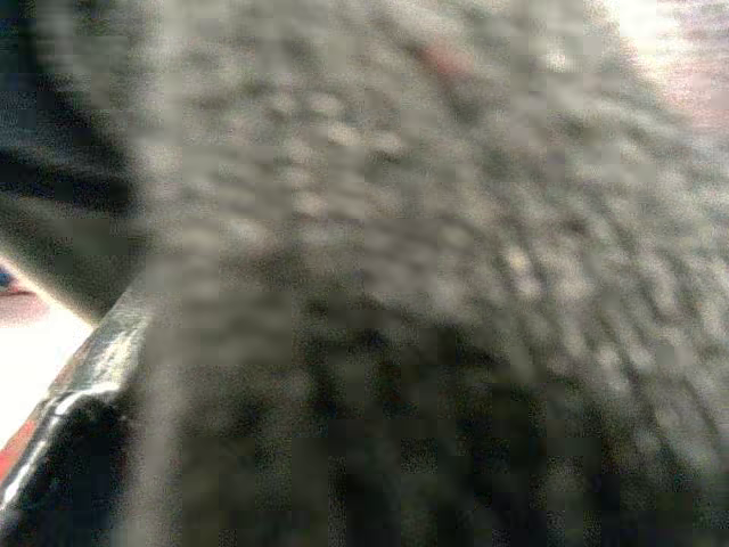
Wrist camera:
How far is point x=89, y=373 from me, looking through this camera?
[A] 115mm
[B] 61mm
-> [B]
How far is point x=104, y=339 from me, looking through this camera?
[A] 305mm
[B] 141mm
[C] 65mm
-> [C]
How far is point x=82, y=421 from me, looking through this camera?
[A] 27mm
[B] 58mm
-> [B]
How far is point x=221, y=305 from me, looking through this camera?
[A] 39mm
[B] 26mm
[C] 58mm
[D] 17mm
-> [C]
